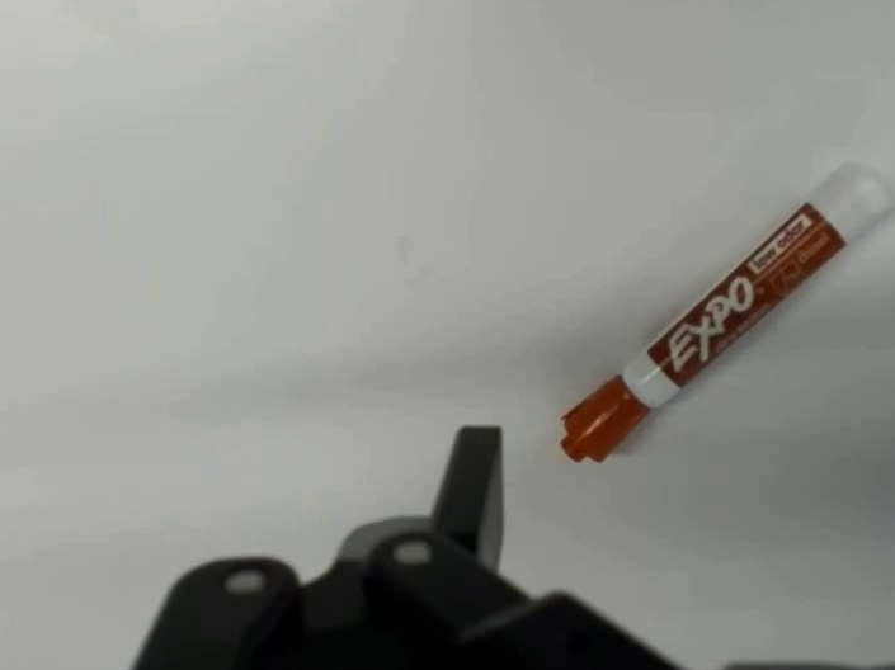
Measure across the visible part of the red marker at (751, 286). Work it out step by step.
Real span ≈ 12.4 cm
Endpoints: (564, 448), (877, 179)
Span in the image = √((877 − 564)² + (448 − 179)²) = 413 px
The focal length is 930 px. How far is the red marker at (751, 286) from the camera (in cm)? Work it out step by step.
Depth = focal length × real span ÷ span in the image = 930 × 12.4 ÷ 413 = 27.9 cm
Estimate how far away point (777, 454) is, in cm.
30.6
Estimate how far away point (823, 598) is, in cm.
32.2
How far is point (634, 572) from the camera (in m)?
0.316
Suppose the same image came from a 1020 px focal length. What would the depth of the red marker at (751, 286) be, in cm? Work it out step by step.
Depth = focal length × real span ÷ span in the image = 1020 × 12.4 ÷ 413 = 30.6 cm
